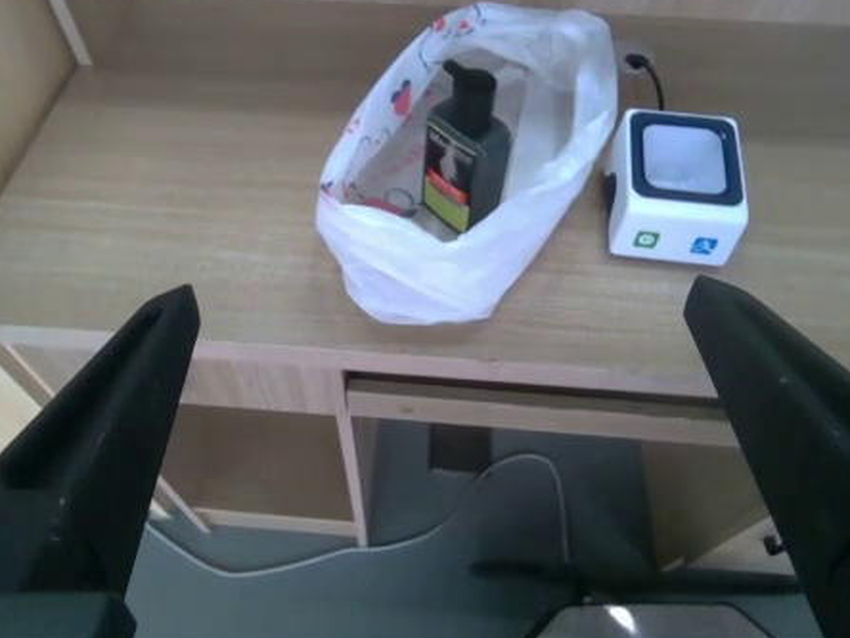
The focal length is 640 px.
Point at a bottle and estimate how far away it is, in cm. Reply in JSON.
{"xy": [468, 142], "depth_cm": 44.0}
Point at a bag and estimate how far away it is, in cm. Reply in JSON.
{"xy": [422, 280], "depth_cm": 41.3}
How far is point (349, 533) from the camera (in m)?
1.016
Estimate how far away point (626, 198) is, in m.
0.467
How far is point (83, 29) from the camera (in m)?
0.611
